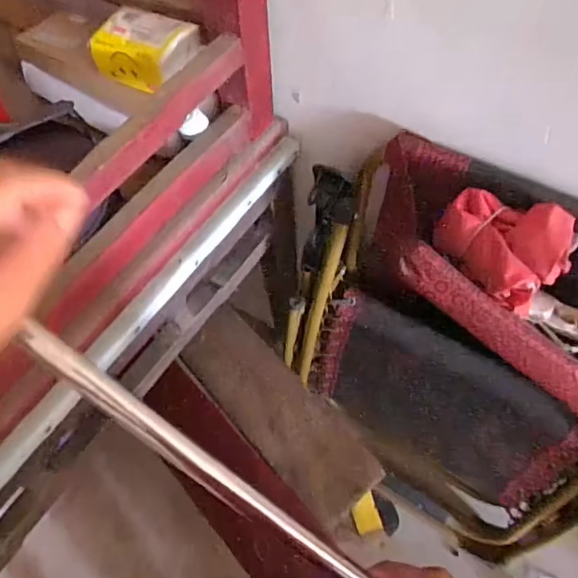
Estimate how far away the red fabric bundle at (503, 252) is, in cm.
64.5
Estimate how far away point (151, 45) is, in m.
0.679
